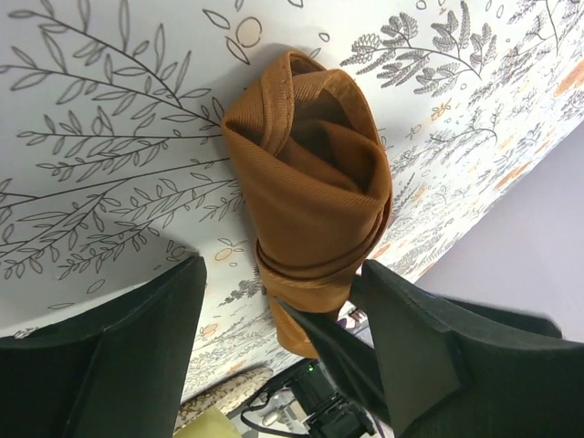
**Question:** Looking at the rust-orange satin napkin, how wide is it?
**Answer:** 1.9 in.

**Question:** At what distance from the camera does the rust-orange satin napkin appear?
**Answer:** 4.4 in.

